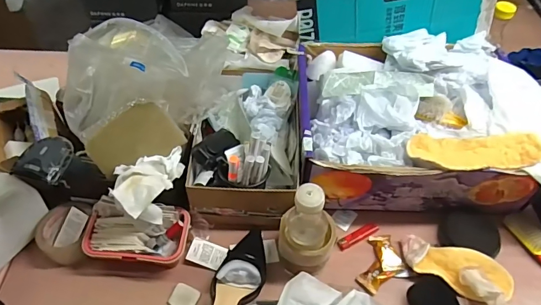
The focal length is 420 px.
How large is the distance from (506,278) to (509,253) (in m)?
0.07

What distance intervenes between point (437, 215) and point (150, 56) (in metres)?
0.56

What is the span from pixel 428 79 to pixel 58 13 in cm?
177.5

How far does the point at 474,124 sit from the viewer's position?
714 millimetres

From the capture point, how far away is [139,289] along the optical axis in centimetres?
68.3

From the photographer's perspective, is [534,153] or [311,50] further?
[311,50]

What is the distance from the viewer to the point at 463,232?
2.360 feet

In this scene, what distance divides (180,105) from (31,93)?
271 millimetres

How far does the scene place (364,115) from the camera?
0.73m

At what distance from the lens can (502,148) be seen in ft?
2.21

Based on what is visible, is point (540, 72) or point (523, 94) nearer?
point (523, 94)

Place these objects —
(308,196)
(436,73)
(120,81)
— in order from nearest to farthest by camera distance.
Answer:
(308,196) < (120,81) < (436,73)

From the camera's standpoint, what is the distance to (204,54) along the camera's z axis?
0.65 meters

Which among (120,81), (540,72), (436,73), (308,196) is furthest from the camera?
(540,72)

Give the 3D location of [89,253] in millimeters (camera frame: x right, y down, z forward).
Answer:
(-290, 161, 656)

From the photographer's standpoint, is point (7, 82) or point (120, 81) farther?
point (7, 82)

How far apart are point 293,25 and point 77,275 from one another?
0.60 meters

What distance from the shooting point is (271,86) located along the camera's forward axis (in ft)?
2.75

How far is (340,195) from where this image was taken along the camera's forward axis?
0.73 metres

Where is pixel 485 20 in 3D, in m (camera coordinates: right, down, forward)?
(0.404, -0.248, 0.813)

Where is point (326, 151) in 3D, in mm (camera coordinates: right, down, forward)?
(90, -2, 682)

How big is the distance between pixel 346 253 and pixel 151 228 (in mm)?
325

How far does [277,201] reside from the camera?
2.315ft
